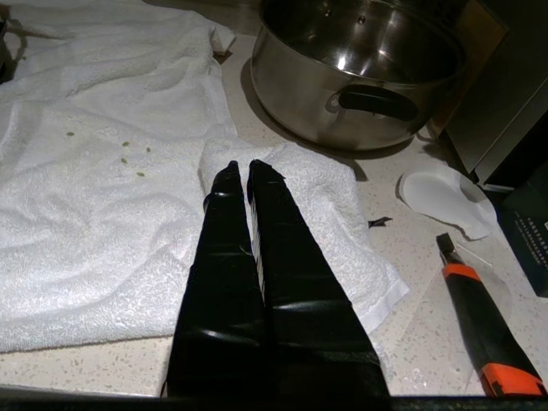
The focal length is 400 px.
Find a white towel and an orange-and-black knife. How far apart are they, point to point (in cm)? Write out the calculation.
White towel: pixel (36, 260), depth ≈ 32.8 cm
Orange-and-black knife: pixel (509, 378), depth ≈ 29.9 cm
Gap across the image ≈ 38.2 cm
Depth gap = 32.8 - 29.9 = 2.9 cm
Total distance = sqrt(gap across the image^2 + depth gap^2) = sqrt(38.2^2 + 2.9^2) = 38.3 cm
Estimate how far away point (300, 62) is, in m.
0.415
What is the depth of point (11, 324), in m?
0.292
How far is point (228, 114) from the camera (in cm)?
50.4
